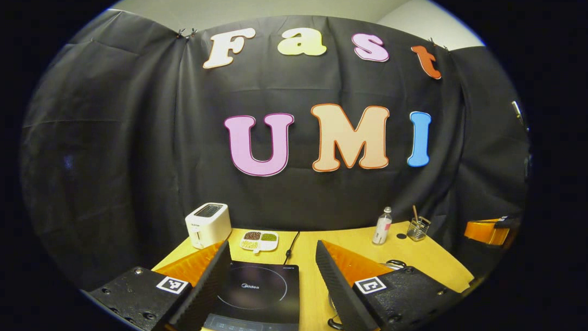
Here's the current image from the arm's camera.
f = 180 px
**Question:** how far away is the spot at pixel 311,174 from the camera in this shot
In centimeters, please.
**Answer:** 71.3cm.

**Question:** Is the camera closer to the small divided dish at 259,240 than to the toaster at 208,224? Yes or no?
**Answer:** No

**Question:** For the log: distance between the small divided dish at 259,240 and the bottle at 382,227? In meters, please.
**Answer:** About 0.516m apart.

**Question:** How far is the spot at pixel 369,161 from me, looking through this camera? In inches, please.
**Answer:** Looks like 26.7in.

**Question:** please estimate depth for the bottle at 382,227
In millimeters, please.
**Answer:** Its depth is about 588mm.

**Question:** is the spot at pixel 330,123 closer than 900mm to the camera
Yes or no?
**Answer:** Yes

